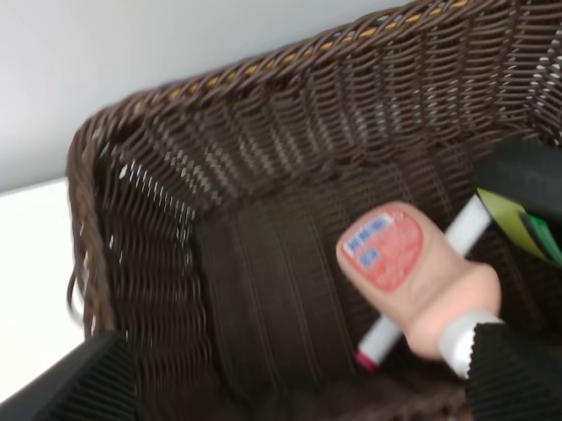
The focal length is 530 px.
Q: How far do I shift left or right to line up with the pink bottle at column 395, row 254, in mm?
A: right: 53 millimetres
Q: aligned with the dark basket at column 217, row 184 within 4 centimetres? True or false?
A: false
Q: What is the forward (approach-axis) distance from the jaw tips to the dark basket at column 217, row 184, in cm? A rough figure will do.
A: 21 centimetres
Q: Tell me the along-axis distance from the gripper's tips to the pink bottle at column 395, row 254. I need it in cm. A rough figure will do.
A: 14 centimetres
